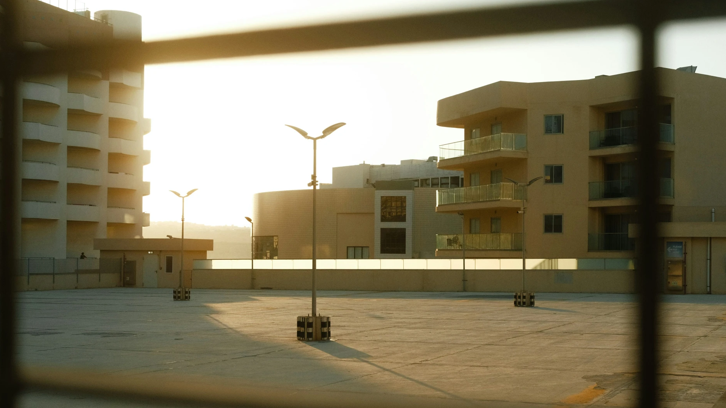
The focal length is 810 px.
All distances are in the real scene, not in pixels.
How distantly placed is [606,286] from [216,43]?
44969 millimetres

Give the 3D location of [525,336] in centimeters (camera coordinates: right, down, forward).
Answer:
(431, 352, 2141)

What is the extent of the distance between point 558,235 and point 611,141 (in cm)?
700

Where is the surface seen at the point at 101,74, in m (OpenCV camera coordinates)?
(-0.63, -0.31, 1.98)

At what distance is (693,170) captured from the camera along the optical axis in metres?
43.0

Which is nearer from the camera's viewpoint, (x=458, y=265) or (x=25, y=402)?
(x=25, y=402)

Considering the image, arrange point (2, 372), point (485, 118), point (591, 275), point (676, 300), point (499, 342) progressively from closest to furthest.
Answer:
point (2, 372)
point (499, 342)
point (676, 300)
point (591, 275)
point (485, 118)

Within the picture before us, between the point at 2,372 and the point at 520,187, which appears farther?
the point at 520,187

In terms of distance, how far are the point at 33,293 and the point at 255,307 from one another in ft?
72.5

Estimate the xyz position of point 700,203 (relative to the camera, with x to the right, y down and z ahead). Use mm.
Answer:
(18339, -33, 43525)

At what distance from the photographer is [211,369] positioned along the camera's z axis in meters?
15.4

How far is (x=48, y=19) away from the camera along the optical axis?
142 inches

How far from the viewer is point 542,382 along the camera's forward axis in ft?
44.0

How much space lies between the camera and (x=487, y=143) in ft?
171

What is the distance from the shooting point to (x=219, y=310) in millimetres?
33231

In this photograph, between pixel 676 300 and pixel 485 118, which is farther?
pixel 485 118

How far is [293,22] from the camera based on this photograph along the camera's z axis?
1.63 m

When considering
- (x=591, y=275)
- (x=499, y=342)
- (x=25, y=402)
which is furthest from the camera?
(x=591, y=275)

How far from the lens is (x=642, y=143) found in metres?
1.22

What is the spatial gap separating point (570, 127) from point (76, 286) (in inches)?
1411

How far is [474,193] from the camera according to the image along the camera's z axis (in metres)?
52.9

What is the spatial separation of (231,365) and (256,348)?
292cm

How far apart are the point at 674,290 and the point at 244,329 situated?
18849mm
